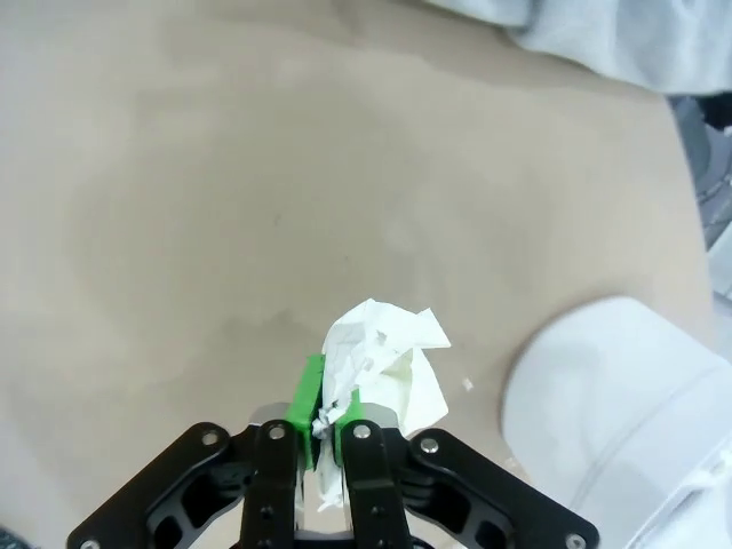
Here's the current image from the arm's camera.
Between the spot at [706, 324] and the spot at [256, 438], the one more in the foreground is the spot at [256, 438].
The spot at [506, 493] has a depth from the camera of 3.2 inches.
The depth of the spot at [22, 349] is 6.4 inches.
In the depth comparison of the spot at [572, 444] and the spot at [204, 22], the closer one is the spot at [204, 22].
The spot at [217, 193] lies at roughly 6.3 inches from the camera.
distance from the spot at [506, 493] to the spot at [706, 324] is roughly 14.7 inches
